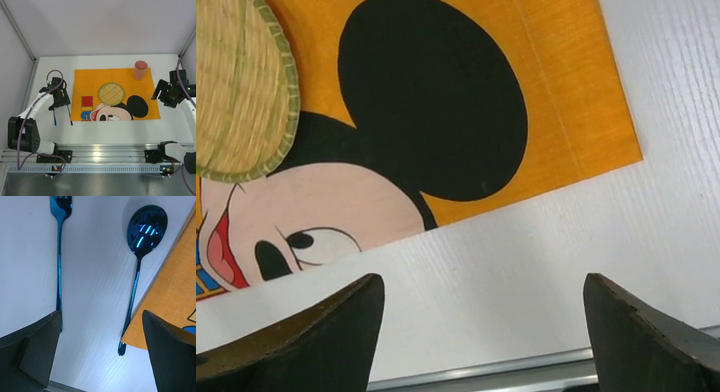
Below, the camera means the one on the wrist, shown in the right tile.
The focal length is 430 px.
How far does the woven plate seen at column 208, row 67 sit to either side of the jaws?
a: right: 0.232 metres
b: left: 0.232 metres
b: left: 0.232 metres
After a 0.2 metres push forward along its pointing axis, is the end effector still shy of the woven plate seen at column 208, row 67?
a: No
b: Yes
b: Yes
